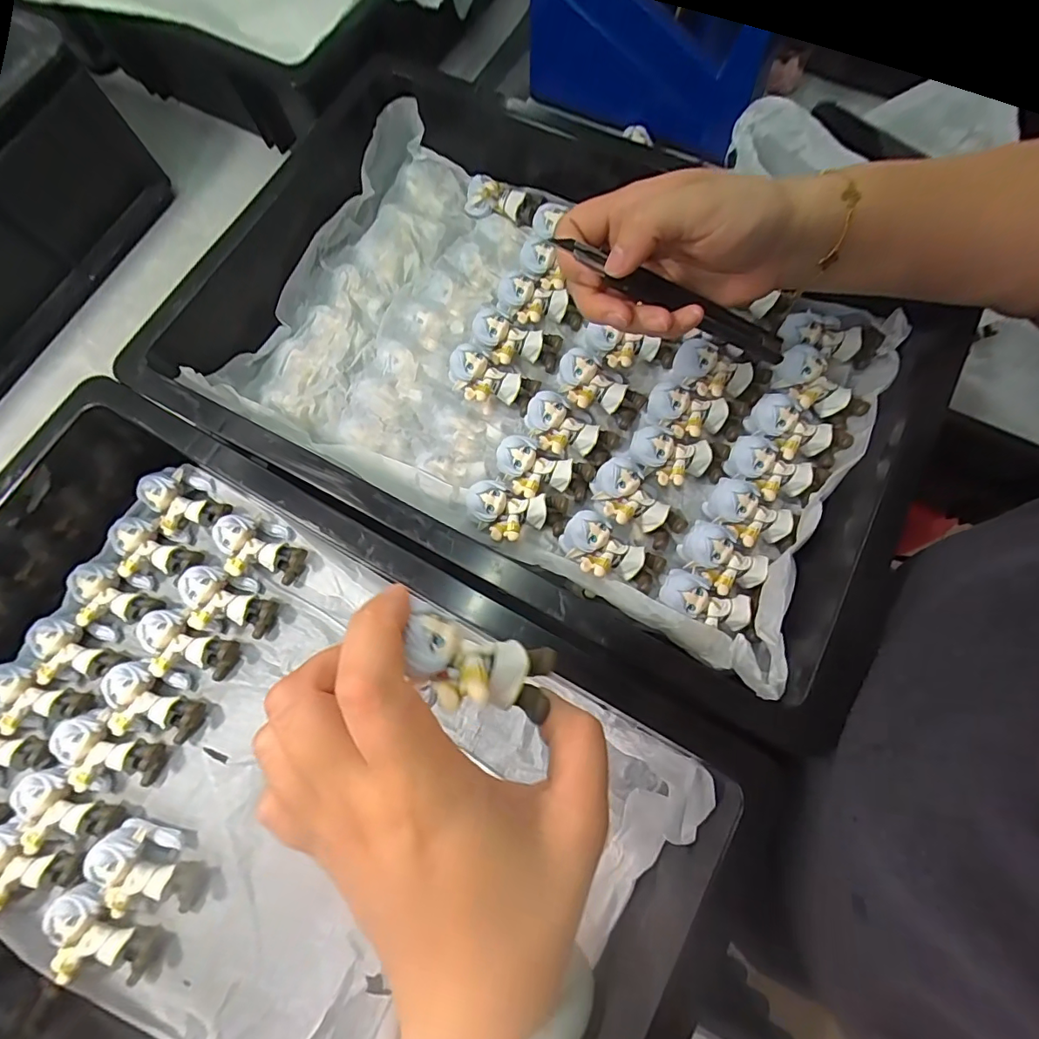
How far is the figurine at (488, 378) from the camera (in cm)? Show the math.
Edge pixels: (448, 362), (526, 403)
Real span ≈ 6.1 cm
Span in the image = √((526 − 448)² + (403 − 362)²) = 88 px
Focal length ≈ 490 px
Depth = focal length × real span ÷ span in the image = 490 × 6.1 ÷ 88 = 34.0 cm
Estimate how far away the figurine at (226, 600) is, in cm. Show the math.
Edge pixels: (177, 590), (279, 609)
Real span ≈ 6.9 cm
Span in the image = √((279 − 177)² + (609 − 590)²) = 104 px
Depth = focal length × real span ÷ span in the image = 490 × 6.9 ÷ 104 = 32.5 cm
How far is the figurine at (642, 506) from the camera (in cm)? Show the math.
Edge pixels: (597, 469), (668, 542)
Real span ≈ 6.4 cm
Span in the image = √((668 − 597)² + (542 − 469)²) = 102 px
Depth = focal length × real span ÷ span in the image = 490 × 6.4 ÷ 102 = 30.7 cm
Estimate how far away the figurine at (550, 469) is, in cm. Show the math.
Edge pixels: (495, 454), (587, 489)
Real span ≈ 6.4 cm
Span in the image = √((587 − 495)² + (489 − 454)²) = 98 px
Depth = focal length × real span ÷ span in the image = 490 × 6.4 ÷ 98 = 32.0 cm
